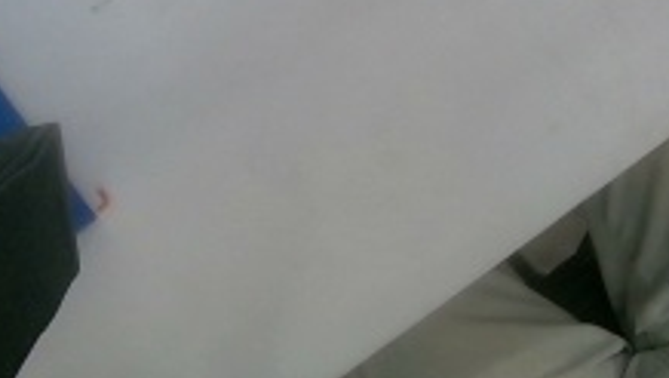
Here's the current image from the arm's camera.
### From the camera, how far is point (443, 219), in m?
0.342 m.

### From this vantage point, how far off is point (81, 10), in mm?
I'd estimate 313 mm.

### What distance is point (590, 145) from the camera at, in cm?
The depth is 34.0 cm.

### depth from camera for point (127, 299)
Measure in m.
Approximately 0.339 m.

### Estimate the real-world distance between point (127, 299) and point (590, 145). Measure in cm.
Just about 24.6 cm.

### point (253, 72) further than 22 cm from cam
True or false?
true

